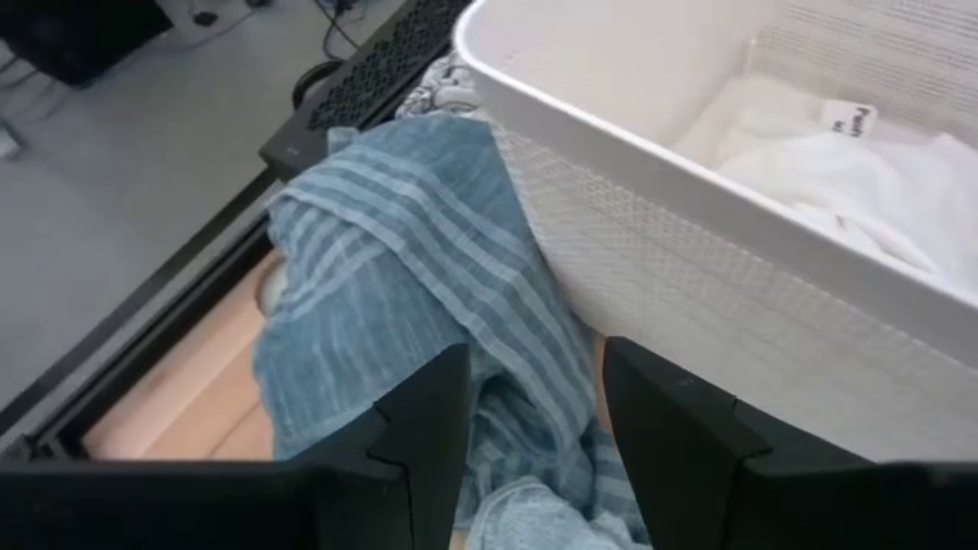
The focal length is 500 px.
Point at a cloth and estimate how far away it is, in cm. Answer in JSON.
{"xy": [419, 275], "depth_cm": 24.8}
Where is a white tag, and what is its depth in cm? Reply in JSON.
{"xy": [850, 116], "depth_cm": 37.1}
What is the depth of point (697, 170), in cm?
12.7
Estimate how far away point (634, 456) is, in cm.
8.8
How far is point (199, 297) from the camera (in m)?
0.399
